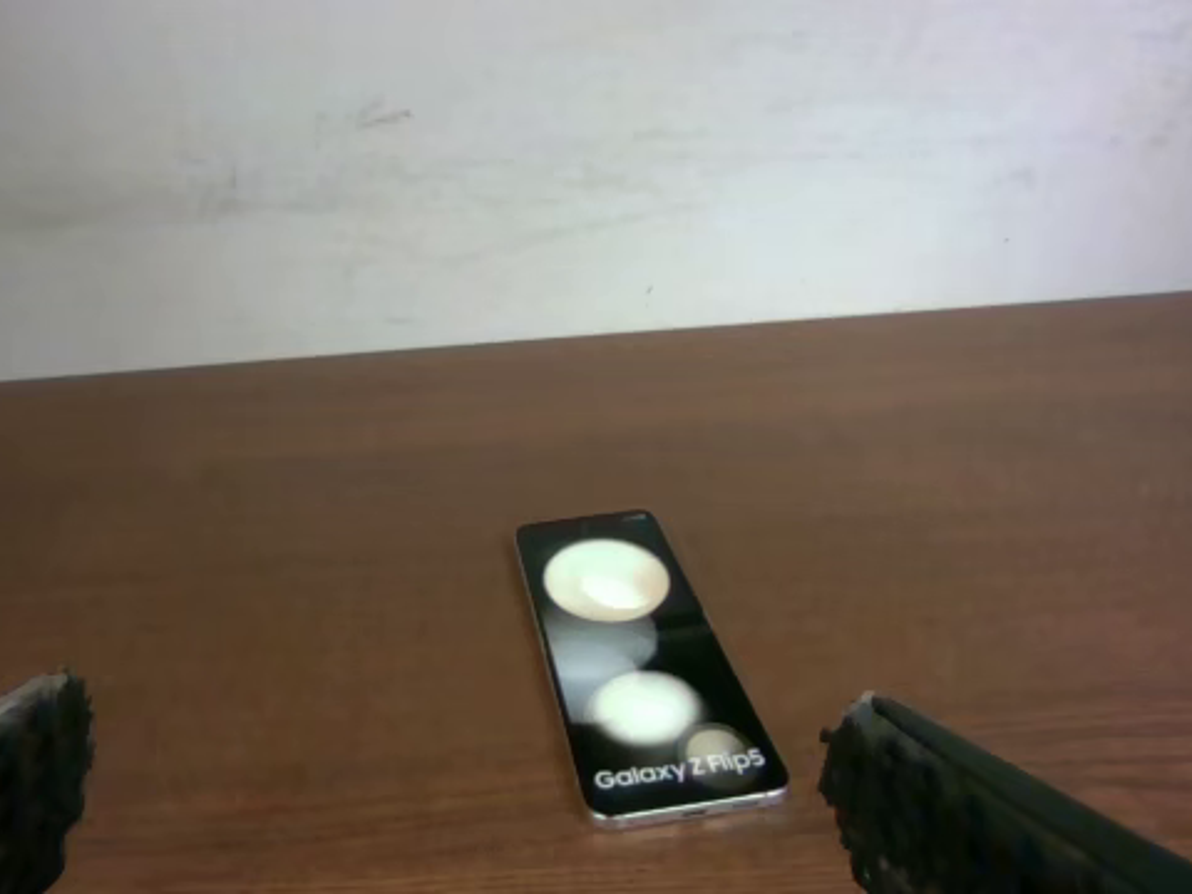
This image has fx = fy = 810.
<question>Could you tell me whether the phone would fit into a gap 15 centimetres wide?
1) No 2) Yes</question>
<answer>2)</answer>
